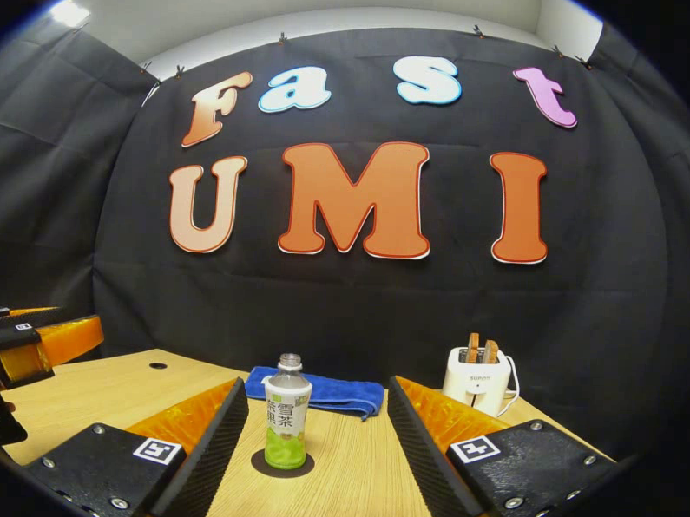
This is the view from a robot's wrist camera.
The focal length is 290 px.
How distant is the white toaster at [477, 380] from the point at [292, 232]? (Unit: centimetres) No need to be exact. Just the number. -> 50
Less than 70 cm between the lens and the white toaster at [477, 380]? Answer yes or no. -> Yes.
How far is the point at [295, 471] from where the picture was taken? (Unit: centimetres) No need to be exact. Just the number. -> 26
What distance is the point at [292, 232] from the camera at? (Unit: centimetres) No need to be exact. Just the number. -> 61
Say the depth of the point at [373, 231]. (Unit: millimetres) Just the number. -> 573
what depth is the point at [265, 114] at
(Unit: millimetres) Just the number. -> 682
